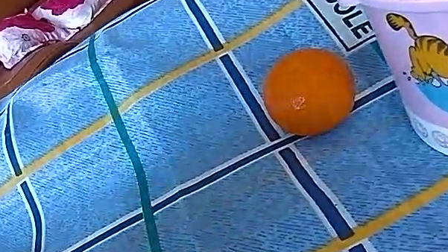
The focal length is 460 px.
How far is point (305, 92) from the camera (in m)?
0.22
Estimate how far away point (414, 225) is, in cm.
17.1
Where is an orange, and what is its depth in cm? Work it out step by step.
Pixel: (308, 92)
Edge pixels: (264, 102), (354, 80)
Size in the image = sqrt((354 - 264)^2 + (102 - 80)^2) = 93 px
Physical size ≈ 4.6 cm
Distance = focal length * physical size / size in the image = 460 * 4.6 / 93 = 22.8 cm
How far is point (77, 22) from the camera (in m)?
2.11
